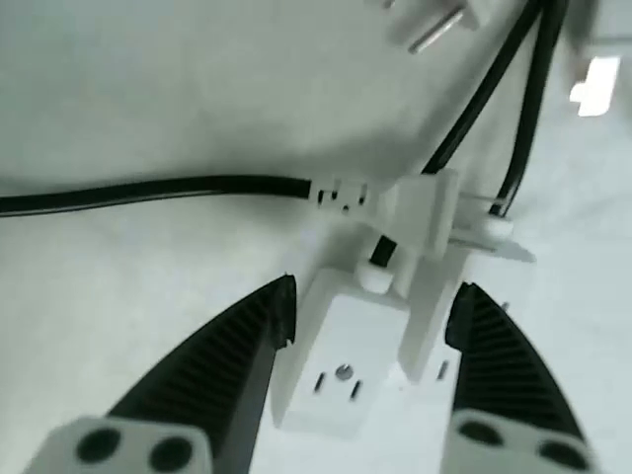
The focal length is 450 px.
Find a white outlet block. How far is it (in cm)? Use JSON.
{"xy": [332, 372], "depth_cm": 13.7}
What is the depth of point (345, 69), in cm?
12.6
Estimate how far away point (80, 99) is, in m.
0.115
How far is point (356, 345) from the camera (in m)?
0.136
